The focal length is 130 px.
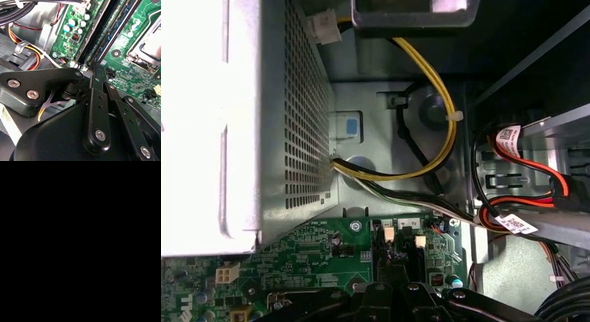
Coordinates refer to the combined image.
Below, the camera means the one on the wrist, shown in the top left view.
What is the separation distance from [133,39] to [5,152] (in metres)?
0.219

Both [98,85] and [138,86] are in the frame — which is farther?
[138,86]

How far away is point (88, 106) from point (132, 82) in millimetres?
141

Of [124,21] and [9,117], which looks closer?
[9,117]

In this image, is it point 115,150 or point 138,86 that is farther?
point 138,86

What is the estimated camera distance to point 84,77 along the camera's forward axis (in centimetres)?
12.9

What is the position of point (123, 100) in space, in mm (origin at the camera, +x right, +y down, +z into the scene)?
(39, 18, 120)

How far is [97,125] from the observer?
0.229ft

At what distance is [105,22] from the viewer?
6.23 inches

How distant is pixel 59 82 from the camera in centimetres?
10.2

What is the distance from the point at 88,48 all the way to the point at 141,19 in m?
0.072

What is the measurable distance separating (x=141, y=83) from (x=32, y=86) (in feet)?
0.571

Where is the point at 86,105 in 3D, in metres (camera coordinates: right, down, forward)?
(0.004, 0.017, 0.092)

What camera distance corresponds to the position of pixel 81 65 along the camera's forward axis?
18.1cm

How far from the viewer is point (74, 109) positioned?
0.274ft

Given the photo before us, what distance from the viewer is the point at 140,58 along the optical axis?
0.576 ft

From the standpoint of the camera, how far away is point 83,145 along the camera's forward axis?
0.210 ft
